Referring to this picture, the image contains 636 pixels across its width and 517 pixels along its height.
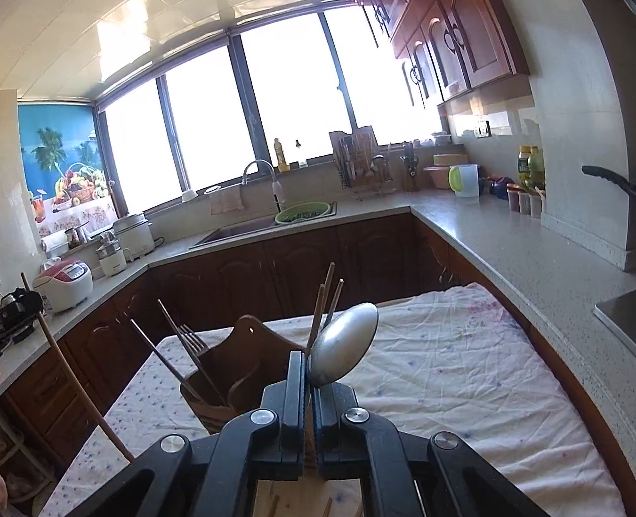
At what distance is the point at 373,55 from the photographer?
1.66 m

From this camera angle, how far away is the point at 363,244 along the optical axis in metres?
1.34

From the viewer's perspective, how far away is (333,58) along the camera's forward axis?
1685mm

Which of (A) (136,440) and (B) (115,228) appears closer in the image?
(A) (136,440)

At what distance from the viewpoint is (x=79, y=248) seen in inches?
55.27

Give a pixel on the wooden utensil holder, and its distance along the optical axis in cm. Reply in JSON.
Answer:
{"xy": [246, 361], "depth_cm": 29.6}

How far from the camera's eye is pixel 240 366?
301 millimetres

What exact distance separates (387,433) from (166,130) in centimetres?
242.6

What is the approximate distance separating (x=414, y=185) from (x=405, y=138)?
0.46m

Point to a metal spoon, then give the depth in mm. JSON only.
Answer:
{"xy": [345, 343], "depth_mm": 97}

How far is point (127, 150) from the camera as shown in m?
1.95

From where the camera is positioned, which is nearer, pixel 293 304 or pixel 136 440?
pixel 136 440

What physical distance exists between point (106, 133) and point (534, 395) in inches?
115.85

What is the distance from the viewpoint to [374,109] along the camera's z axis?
179.4cm

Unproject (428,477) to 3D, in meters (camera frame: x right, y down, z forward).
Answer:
(0.031, 0.057, 0.057)

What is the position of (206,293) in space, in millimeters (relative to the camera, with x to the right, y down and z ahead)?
(-601, 183, 1477)

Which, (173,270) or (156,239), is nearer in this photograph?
(173,270)

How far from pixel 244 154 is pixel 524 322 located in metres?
1.99

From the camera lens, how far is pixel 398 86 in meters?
1.64
